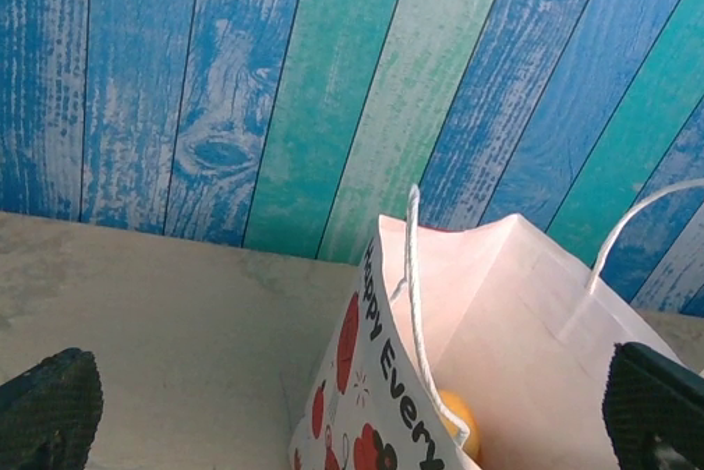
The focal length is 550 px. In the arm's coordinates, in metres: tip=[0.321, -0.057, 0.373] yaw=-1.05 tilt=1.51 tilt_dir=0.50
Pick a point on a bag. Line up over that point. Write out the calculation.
Bag: pixel (517, 331)
Going straight down, the gripper lands: below the picture
Gap right in the picture ≈ 0.163 m
Gap up in the picture ≈ 0.202 m
Picture right, in the arm's axes = (cos(yaw), sin(yaw)) = (cos(-1.05), sin(-1.05)) = (0.498, -0.867)
Picture up, in the arm's axes = (-sin(yaw), cos(yaw)) = (0.867, 0.498)
Move = gap right × picture right + gap up × picture up = 0.163 × (0.498, -0.867) + 0.202 × (0.867, 0.498) = (0.256, -0.041) m
Target = tip + move = (0.321, -0.057) + (0.256, -0.041) = (0.577, -0.098) m
Length of the move = √(0.256² + (-0.041)²) = 0.259 m
Already lined up (within 0.02 m)? 0.259 ≥ 0.02, so no
